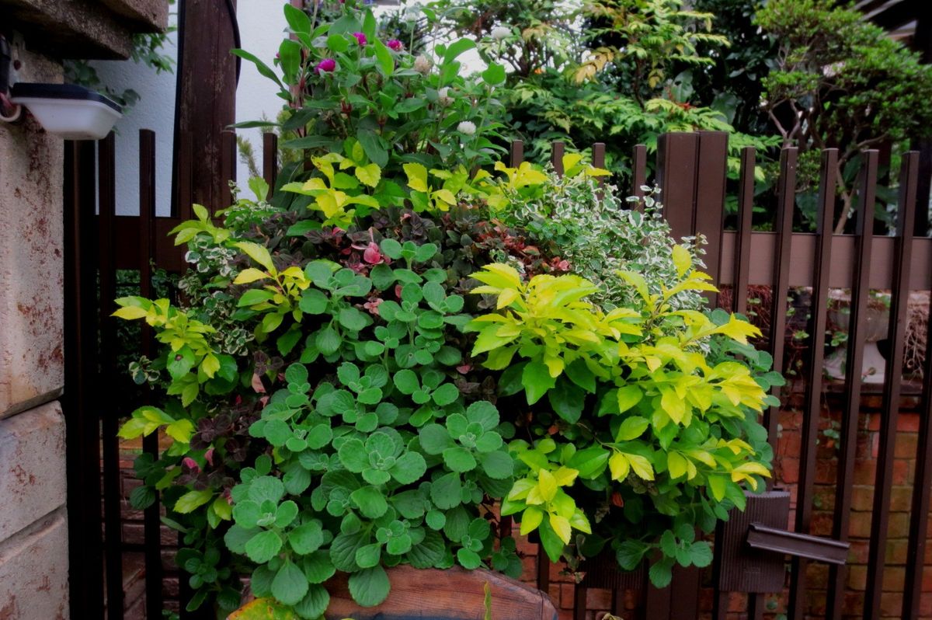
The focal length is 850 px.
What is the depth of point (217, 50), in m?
1.238
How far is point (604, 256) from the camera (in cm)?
89.6
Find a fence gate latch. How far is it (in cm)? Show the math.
Position in the image: (766, 545)
Opposite edges: (716, 554), (846, 542)
Apparent size = sqrt((846 - 716)^2 + (554 - 542)^2) = 131 px
Real size: about 16.5 cm
Depth = focal length * real size / apparent size = 850 * 16.5 / 131 = 107.1 cm
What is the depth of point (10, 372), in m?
0.895
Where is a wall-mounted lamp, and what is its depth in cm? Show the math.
Position in the image: (68, 109)
Opposite edges: (10, 92), (115, 122)
Apparent size = sqrt((115 - 10)^2 + (122 - 92)^2) = 109 px
Real size: about 11.2 cm
Depth = focal length * real size / apparent size = 850 * 11.2 / 109 = 87.3 cm
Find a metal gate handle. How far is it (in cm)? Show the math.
Position in the image: (797, 544)
Opposite edges: (747, 534), (847, 554)
Apparent size = sqrt((847 - 747)^2 + (554 - 534)^2) = 102 px
Real size: about 12.7 cm
Depth = focal length * real size / apparent size = 850 * 12.7 / 102 = 105.8 cm
